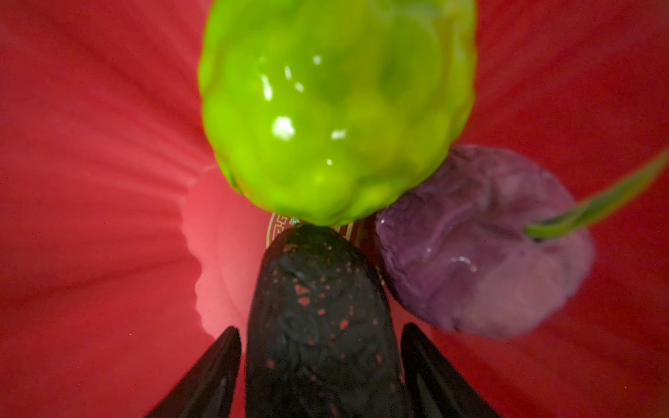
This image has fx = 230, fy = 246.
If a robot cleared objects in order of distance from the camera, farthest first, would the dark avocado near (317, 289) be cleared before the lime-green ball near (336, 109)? Yes.
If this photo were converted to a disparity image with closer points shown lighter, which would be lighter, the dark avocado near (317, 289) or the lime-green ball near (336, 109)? The lime-green ball.
